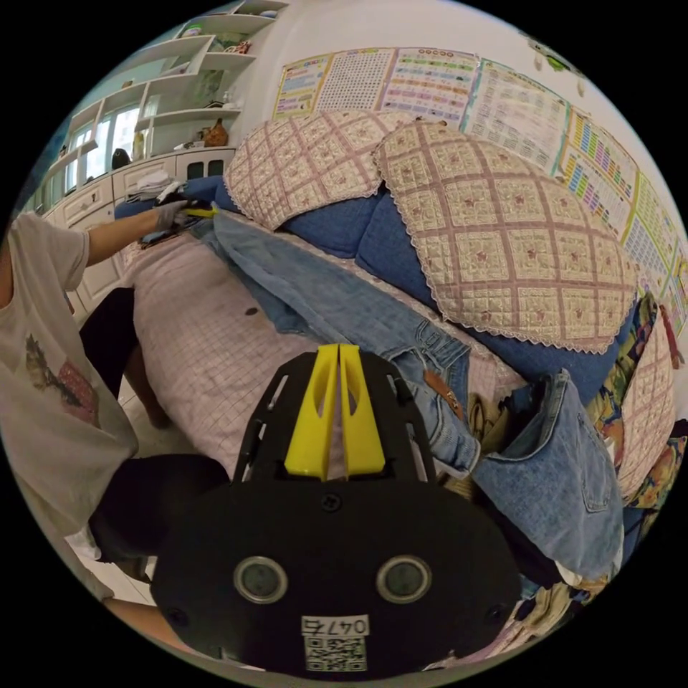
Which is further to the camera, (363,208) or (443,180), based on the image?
(363,208)

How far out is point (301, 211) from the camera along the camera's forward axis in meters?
0.689

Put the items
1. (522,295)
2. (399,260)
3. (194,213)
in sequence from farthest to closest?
(194,213)
(399,260)
(522,295)

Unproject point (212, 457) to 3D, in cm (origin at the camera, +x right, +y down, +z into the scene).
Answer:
(-22.2, 18.4, 27.3)

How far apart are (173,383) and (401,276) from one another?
0.692 m

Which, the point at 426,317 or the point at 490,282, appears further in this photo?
the point at 426,317

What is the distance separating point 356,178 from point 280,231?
1.357ft

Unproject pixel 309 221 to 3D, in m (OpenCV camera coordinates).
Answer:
(-0.135, -0.510, 0.713)

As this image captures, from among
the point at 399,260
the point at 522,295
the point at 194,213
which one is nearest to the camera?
the point at 522,295

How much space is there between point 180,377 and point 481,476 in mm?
530

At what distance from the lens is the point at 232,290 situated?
50.9 centimetres

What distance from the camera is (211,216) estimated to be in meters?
0.793

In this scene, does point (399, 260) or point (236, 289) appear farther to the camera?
point (399, 260)

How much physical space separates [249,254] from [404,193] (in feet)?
1.878

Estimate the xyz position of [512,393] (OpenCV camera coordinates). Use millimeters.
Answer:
(407, 107, 380)

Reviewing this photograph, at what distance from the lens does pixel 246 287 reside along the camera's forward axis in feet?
1.737

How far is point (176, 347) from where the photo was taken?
358 millimetres

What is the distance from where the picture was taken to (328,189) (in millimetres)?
630

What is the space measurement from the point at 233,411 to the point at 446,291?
2.011 ft

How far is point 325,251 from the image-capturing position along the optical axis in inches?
30.11

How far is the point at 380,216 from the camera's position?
619 millimetres

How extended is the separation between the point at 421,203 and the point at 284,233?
59.5cm

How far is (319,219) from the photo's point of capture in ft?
2.277
